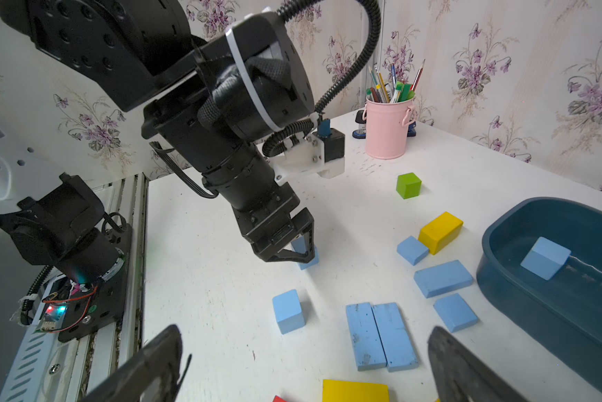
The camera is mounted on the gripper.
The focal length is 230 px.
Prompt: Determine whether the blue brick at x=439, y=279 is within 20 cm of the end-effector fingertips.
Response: No.

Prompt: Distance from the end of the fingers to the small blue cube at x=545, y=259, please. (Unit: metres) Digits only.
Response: 0.339

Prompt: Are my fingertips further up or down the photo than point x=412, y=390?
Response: Up.

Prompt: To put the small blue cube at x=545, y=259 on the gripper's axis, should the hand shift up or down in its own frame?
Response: down

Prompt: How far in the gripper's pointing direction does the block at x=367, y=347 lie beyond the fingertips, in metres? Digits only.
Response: 0.095

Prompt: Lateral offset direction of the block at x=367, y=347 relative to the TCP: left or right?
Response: right

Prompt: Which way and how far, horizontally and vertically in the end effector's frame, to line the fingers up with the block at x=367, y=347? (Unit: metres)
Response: 0.062 to the right, then 0.143 down

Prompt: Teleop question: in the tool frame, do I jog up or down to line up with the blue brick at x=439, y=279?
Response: down

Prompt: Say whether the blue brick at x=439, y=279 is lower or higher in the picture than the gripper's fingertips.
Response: Higher.

